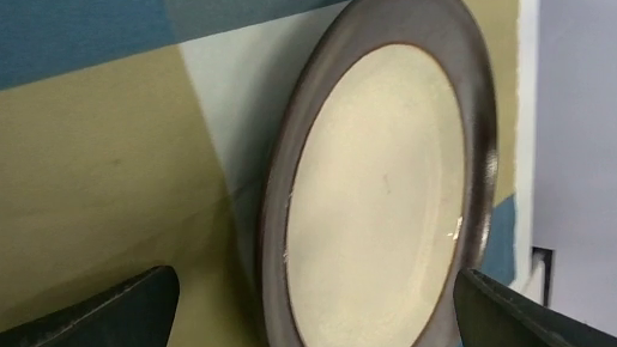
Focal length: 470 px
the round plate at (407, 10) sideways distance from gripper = right: 4 cm
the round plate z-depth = 20 cm
